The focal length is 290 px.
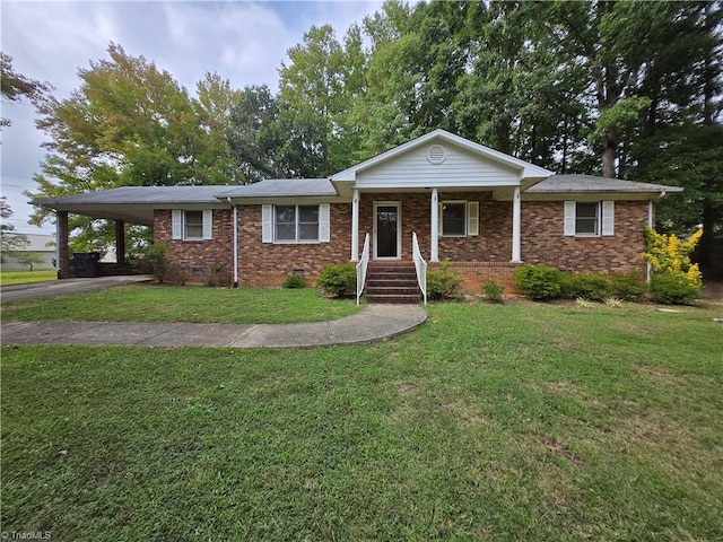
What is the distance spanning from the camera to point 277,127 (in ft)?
71.1

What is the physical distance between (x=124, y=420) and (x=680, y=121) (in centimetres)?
2126

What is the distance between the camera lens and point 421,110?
49.9 ft

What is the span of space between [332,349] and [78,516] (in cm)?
273

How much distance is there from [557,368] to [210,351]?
443cm

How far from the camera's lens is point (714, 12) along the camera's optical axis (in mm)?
11570

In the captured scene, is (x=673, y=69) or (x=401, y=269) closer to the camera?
(x=401, y=269)

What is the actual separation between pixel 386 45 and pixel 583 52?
11.1 meters

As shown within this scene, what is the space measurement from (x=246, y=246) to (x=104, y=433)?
8910 millimetres

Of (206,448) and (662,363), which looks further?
(662,363)

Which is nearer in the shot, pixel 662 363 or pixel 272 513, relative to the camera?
pixel 272 513

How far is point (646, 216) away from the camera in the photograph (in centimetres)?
983

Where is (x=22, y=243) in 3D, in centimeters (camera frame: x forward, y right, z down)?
(1817, -2135, -174)

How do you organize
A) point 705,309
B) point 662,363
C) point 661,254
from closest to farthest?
point 662,363, point 705,309, point 661,254

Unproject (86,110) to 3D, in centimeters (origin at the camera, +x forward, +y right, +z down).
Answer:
(1814, -1727, -1011)

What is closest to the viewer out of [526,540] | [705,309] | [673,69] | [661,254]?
[526,540]

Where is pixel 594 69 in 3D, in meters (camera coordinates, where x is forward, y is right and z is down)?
(12.68, 10.24, -8.85)

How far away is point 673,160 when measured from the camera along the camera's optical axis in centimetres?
1233

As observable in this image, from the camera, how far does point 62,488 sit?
5.76 ft

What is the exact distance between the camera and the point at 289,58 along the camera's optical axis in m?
22.8

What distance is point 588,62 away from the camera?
13.0 m

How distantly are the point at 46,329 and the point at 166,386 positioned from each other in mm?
3757

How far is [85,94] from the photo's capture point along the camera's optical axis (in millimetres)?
18219
